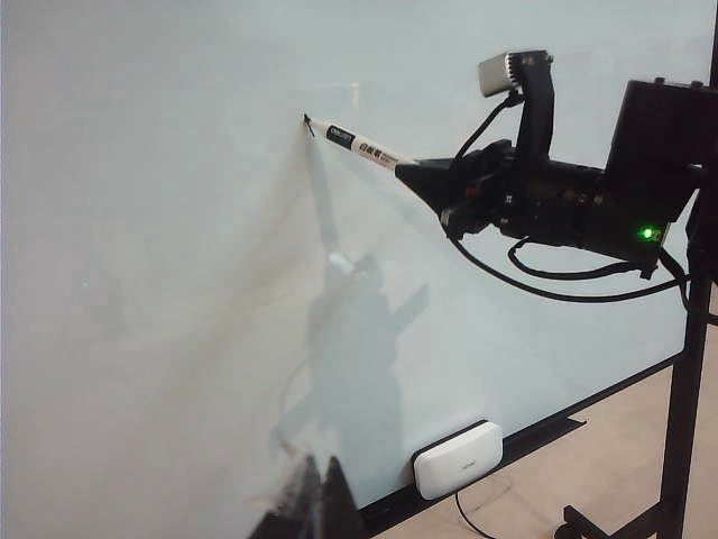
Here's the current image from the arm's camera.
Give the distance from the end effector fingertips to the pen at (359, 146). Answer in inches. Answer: It measures 16 in.
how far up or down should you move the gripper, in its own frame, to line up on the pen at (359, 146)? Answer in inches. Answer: You'd move 2 in down.
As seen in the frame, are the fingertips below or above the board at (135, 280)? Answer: In the frame, the fingertips are below the board at (135, 280).
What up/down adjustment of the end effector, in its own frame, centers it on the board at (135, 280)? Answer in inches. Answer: Go 6 in down.
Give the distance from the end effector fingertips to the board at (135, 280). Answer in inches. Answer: It measures 16 in.
